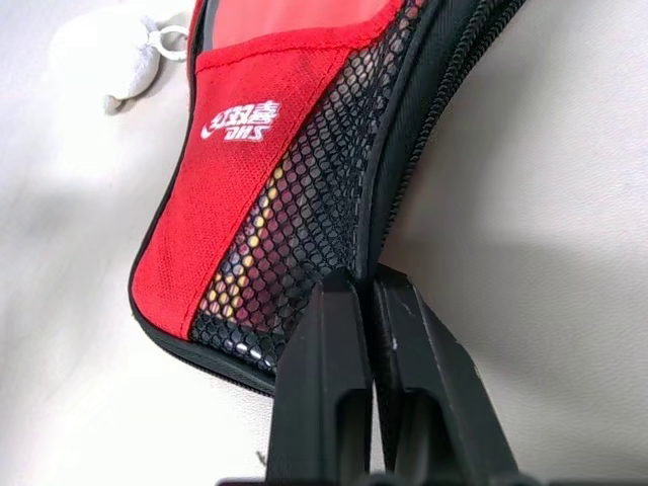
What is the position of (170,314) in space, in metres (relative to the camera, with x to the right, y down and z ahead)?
(-0.046, 0.022, 0.124)

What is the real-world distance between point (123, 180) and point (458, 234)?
0.188 meters

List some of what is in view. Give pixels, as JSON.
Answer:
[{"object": "mesh", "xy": [254, 254]}]

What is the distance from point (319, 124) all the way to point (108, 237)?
0.487ft

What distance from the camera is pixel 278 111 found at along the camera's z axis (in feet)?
0.412

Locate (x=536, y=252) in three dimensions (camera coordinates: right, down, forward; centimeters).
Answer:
(5.5, 0.2, 10.1)

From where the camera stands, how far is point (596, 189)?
0.098 m

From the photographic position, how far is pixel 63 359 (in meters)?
0.194

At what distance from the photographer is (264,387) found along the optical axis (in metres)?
0.103

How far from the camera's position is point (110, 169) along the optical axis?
0.232m

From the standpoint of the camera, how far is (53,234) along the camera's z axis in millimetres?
243

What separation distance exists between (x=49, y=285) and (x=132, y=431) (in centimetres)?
11.7

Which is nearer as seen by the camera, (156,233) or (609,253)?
(609,253)

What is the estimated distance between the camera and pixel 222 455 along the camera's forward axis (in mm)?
134

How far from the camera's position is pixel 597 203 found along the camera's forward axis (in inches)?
3.82

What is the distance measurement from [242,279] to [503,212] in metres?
0.075

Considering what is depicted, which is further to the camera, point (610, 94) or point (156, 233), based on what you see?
point (156, 233)
